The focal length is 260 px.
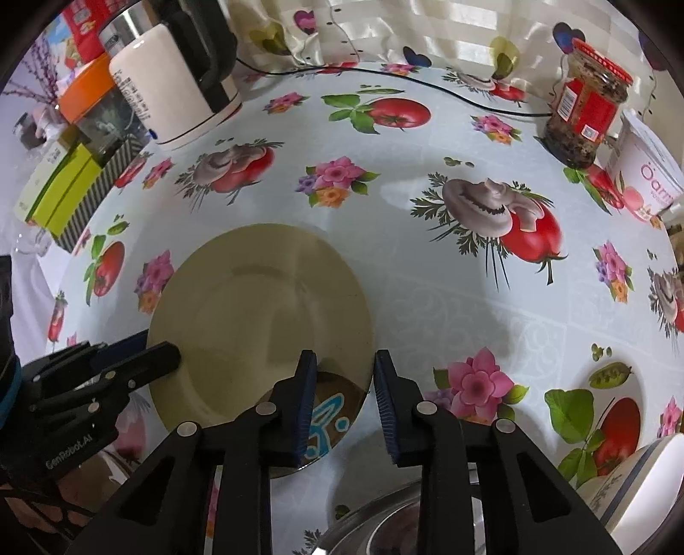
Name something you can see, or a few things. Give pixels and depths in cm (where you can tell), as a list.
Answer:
- red-lidded jar (586,111)
- white kettle (180,86)
- yoghurt tub (646,179)
- steel bowl (385,525)
- plate (261,316): 14.5 cm

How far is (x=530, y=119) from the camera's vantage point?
19.9 centimetres

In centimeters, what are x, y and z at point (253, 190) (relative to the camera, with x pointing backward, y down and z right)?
(-19.7, -8.3, -7.3)

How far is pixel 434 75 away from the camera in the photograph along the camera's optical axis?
0.25 meters

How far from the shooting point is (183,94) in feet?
0.67

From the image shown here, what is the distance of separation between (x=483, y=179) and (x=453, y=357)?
0.457 feet

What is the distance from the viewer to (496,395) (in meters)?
0.12

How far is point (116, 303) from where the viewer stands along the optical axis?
182mm

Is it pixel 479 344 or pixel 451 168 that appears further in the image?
pixel 451 168

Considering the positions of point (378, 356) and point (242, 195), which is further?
point (242, 195)

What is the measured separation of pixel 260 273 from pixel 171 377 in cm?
9.0

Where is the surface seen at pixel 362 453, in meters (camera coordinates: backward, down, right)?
(-0.118, 0.085, 0.011)

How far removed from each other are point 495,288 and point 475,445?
4.11 inches

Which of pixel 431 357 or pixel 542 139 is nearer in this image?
pixel 431 357

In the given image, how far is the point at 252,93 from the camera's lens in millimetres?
291

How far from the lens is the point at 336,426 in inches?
4.23

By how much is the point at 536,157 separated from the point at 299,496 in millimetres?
326

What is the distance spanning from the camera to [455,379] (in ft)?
0.41
